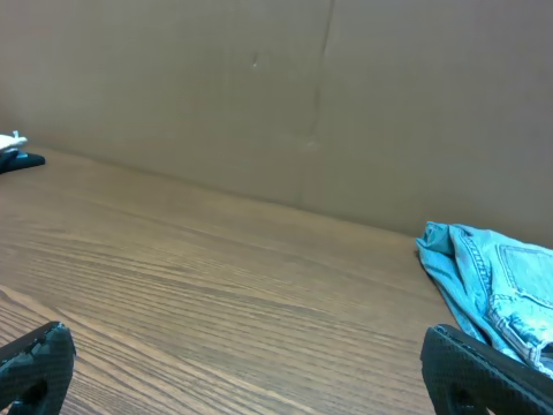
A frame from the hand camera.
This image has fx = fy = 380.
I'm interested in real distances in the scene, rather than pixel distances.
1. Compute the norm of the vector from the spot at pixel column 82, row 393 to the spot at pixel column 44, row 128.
65.9 cm
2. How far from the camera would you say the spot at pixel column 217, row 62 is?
57.5 cm
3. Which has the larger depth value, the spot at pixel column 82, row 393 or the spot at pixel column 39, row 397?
The spot at pixel column 82, row 393
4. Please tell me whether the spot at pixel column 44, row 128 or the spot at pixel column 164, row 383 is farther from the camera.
The spot at pixel column 44, row 128
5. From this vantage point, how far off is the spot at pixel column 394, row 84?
52.4 cm
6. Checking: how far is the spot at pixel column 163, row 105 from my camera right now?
63.6 cm
